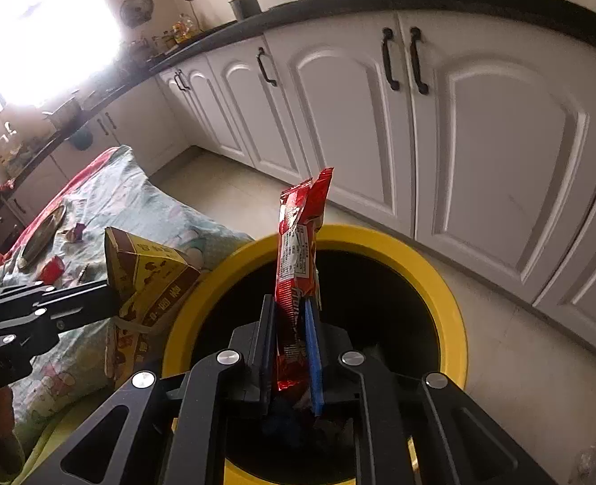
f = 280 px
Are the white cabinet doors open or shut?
The cabinet doors are shut.
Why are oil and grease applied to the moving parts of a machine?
They reduce friction and wear between the parts.
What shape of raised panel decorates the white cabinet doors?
Arched-top panels
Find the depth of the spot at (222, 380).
7.1 cm
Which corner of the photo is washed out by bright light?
The top left corner
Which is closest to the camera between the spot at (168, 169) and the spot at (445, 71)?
the spot at (445, 71)
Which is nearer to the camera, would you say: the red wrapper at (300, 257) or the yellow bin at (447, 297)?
the red wrapper
